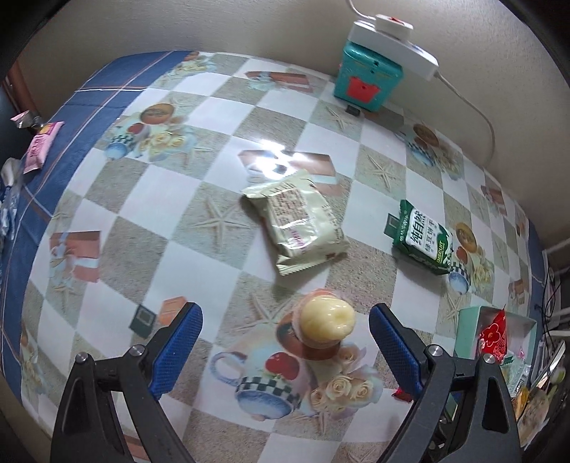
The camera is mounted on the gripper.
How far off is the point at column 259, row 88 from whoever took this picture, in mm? About 238 mm.
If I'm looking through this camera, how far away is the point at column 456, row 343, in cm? About 16.8 cm.
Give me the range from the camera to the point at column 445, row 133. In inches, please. About 10.8 in.
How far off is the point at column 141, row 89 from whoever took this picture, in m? About 0.217 m.
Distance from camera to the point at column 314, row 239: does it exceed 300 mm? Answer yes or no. No.
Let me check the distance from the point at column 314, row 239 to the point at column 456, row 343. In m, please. About 0.205 m.
